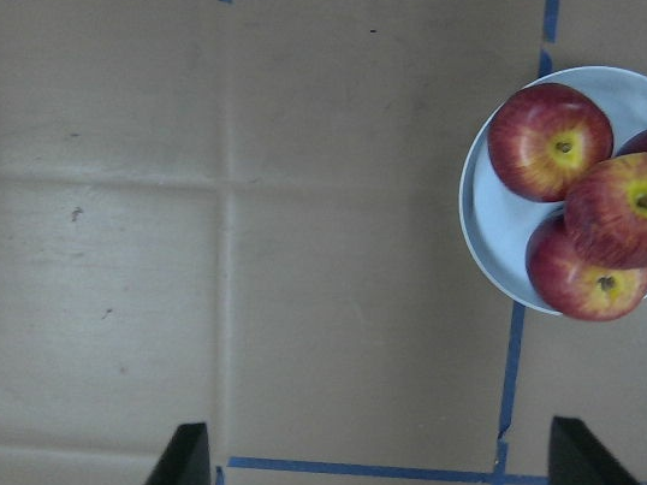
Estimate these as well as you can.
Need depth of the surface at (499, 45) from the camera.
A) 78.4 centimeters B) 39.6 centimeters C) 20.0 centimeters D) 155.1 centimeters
B
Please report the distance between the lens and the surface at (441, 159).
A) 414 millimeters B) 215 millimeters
A
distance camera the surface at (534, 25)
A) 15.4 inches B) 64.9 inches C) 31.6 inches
A
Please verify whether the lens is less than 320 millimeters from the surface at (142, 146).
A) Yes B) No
B
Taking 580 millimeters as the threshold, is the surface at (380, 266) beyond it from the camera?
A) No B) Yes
A
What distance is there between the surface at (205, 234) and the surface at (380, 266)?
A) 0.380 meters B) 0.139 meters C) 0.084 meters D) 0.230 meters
B
